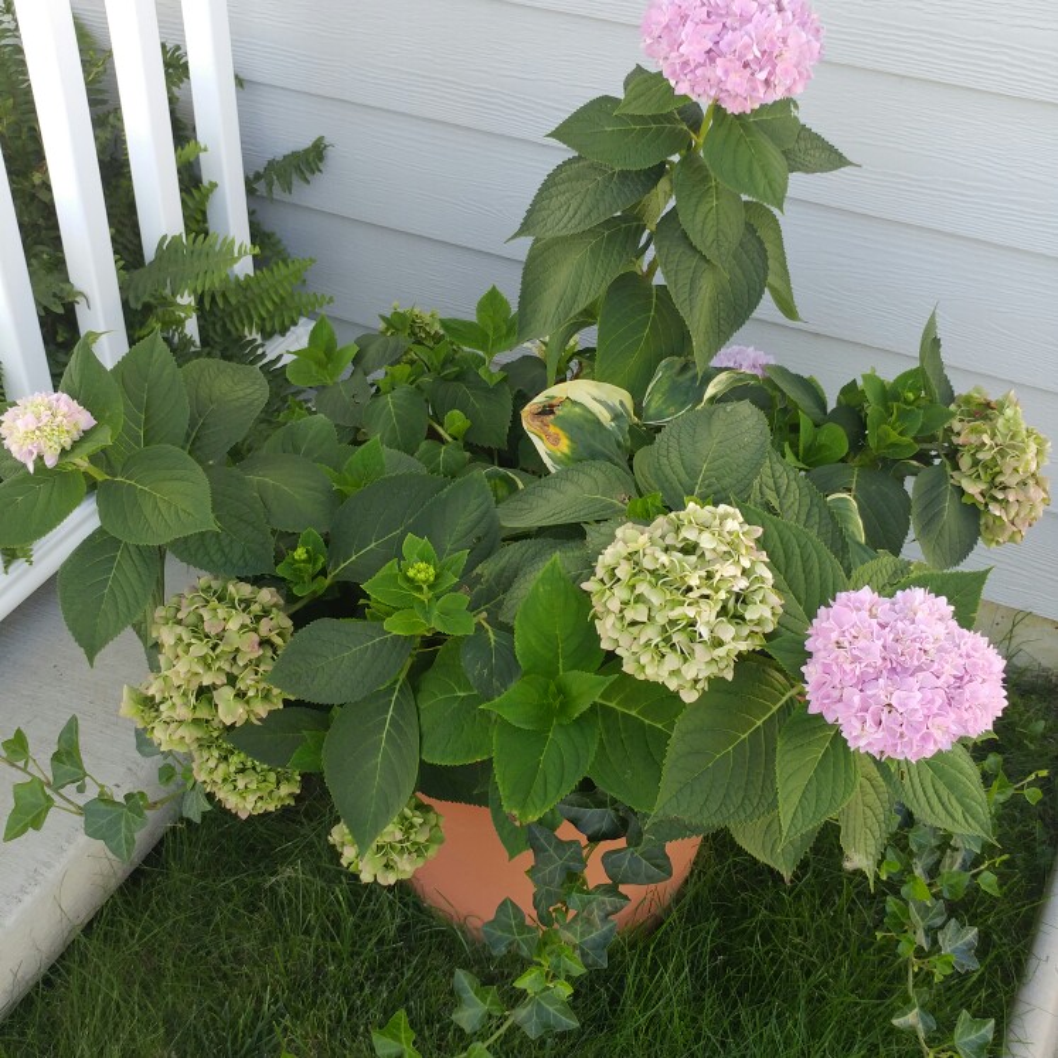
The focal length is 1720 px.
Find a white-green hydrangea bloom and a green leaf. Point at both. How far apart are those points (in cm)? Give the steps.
White-green hydrangea bloom: pixel (684, 596), depth ≈ 139.6 cm
Green leaf: pixel (373, 759), depth ≈ 155.9 cm
Offset in the image plane ≈ 31.0 cm
Depth offset = 155.9 - 139.6 = 16.3 cm
Distance = √(offset in the image plane² + depth offset²) = √(31.0² + 16.3²) = 35.0 cm
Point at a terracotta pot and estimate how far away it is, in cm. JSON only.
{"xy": [500, 877], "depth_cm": 183.2}
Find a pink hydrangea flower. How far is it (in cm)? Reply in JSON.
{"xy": [901, 673], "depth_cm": 135.3}
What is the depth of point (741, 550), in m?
1.42
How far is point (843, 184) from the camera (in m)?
2.08
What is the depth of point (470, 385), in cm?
194.1
